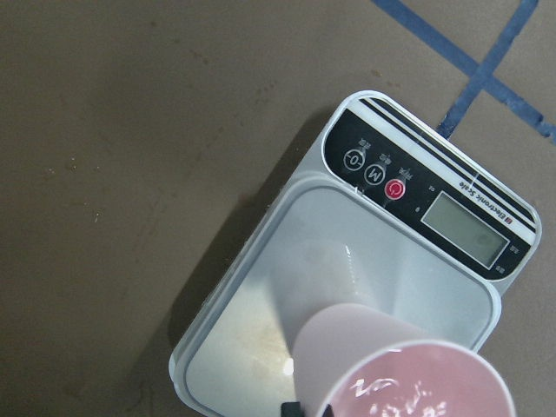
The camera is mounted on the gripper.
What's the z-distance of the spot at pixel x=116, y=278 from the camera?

Maybe 24.1 centimetres.

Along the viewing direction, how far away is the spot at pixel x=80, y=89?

It's 22.3 centimetres away.

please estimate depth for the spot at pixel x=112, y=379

It's about 25.0 centimetres away.

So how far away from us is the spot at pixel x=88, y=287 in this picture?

24.0 centimetres.

